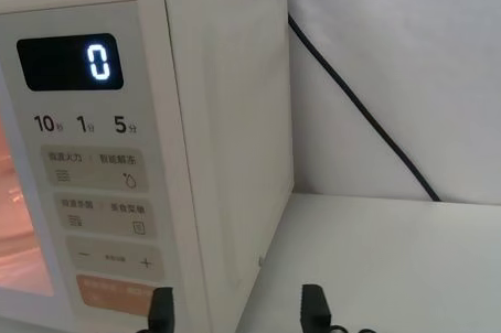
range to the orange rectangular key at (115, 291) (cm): 24.1
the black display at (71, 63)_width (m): 0.024
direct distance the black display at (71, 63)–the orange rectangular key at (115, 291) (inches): 5.0
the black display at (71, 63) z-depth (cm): 19.0
